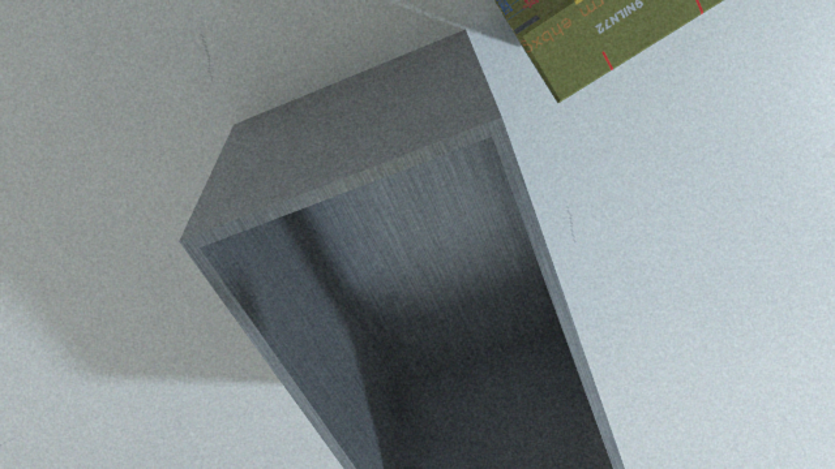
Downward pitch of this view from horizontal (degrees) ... 57
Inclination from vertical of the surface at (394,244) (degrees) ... 90
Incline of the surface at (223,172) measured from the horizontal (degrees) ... 90
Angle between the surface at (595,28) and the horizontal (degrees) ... 0
